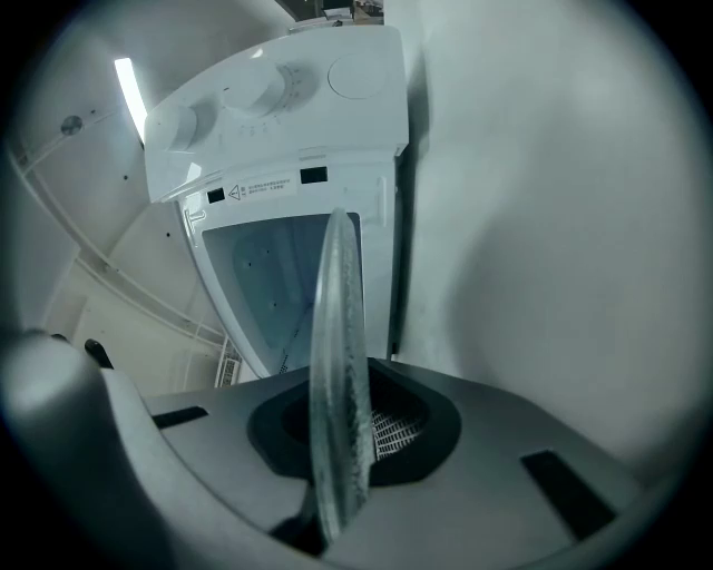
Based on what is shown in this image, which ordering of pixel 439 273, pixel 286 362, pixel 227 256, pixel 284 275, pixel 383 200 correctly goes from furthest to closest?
pixel 284 275 > pixel 286 362 > pixel 227 256 > pixel 383 200 > pixel 439 273

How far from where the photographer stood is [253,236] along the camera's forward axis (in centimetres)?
26.2

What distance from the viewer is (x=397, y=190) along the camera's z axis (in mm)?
130

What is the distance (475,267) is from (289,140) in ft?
0.462

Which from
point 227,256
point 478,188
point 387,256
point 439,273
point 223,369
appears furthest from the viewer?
point 223,369

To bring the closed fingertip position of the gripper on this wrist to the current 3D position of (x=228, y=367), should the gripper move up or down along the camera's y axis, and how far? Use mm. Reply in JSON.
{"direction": "down", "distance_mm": 1439}

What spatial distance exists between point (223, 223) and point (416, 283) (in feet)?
0.670

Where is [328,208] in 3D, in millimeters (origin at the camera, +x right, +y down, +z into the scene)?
(-26, -60, 134)

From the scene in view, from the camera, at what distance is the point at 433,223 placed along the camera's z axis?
11.0 cm

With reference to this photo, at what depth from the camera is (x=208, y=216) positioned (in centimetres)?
13.4

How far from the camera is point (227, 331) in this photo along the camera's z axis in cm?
21.0

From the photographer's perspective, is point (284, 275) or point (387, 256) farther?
point (284, 275)

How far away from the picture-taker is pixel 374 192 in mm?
128

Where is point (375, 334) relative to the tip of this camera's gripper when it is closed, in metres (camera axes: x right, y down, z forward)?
(0.028, 0.014, 0.095)

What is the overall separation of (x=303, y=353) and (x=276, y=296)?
139 mm

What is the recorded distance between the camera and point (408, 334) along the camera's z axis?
0.604 feet

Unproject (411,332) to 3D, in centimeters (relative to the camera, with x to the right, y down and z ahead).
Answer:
(5.7, 5.7, 17.4)

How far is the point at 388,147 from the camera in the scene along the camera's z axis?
0.324ft

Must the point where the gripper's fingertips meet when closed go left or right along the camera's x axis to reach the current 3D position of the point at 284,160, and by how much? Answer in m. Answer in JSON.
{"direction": "left", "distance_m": 0.051}

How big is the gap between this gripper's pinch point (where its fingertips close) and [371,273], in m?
0.084

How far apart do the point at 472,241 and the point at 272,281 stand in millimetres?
361

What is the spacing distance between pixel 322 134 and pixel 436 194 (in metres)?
0.087

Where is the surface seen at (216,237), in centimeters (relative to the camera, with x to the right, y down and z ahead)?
(-16.8, -5.0, 16.1)

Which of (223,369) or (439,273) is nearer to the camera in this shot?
(439,273)

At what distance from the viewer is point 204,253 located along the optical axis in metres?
0.153

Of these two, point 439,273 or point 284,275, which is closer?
point 439,273

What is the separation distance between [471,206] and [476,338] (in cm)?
6.3
